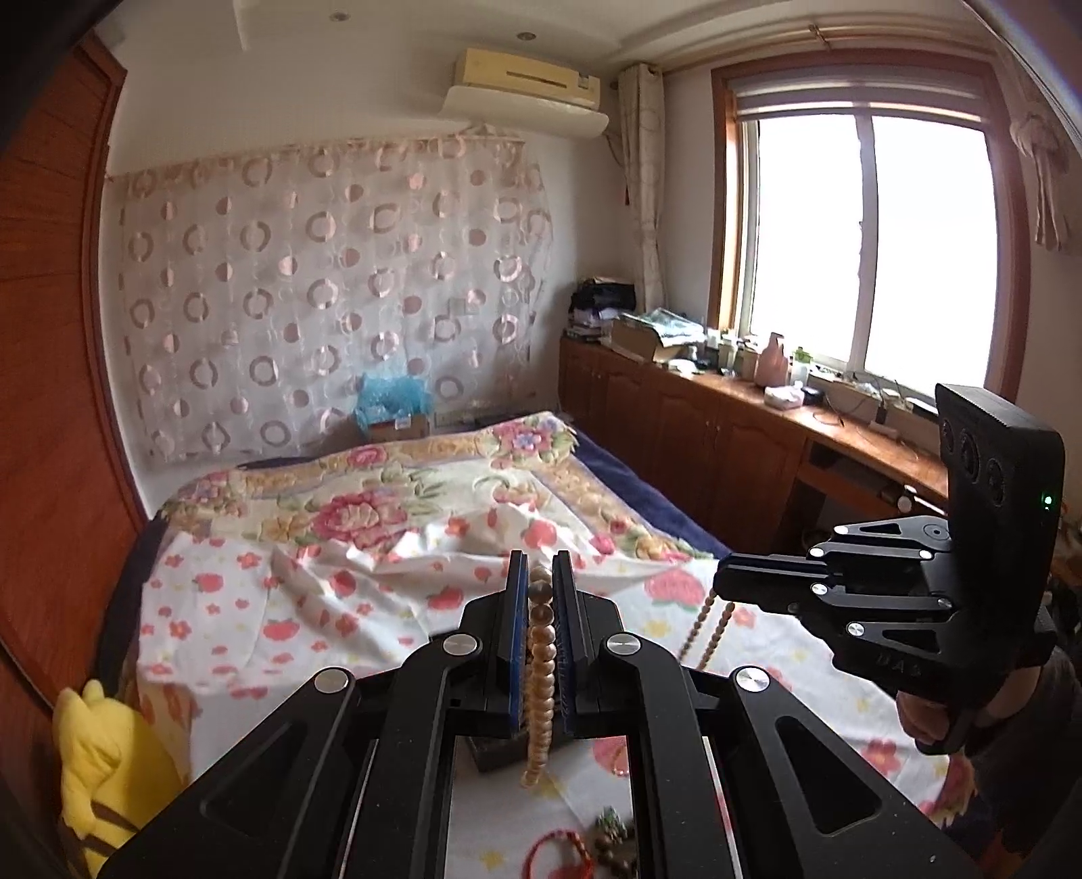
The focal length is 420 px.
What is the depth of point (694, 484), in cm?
167.0
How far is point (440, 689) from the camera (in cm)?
6.7
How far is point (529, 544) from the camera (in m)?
0.869
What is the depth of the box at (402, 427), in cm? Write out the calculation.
Actual size ≈ 29.9 cm
Edge pixels: (366, 433), (429, 424)
Size in pixels = √((429 - 366)² + (433 - 424)²) = 64 px
Depth = focal length × actual size / size in pixels = 420 × 29.9 / 64 = 196.2 cm
